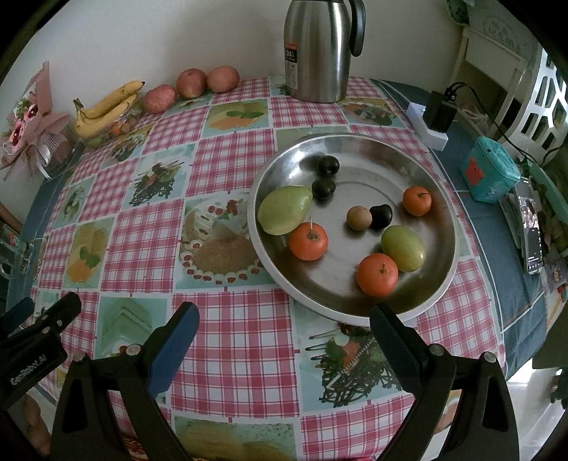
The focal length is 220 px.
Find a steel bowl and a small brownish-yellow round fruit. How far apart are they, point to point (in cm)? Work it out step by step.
Steel bowl: at (375, 173), depth ≈ 25.9 cm
Small brownish-yellow round fruit: at (359, 218), depth ≈ 21.0 cm
Difference in the image plane ≈ 8.1 cm
Depth difference = 25.9 - 21.0 = 4.9 cm
Distance = √(difference in the image plane² + depth difference²) = √(8.1² + 4.9²) = 9.5 cm
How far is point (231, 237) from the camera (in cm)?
23.1
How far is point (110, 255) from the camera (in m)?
0.230
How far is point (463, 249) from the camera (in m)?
0.207
